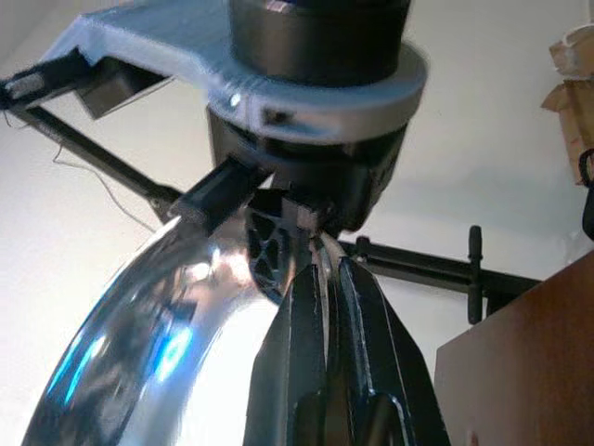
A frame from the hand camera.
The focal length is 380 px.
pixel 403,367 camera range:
6.9 centimetres
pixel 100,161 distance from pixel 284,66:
65.0 centimetres
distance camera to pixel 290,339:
7.3 centimetres
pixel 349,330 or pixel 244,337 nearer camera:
pixel 349,330
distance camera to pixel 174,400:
18.6 centimetres
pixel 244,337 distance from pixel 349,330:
11.2 centimetres
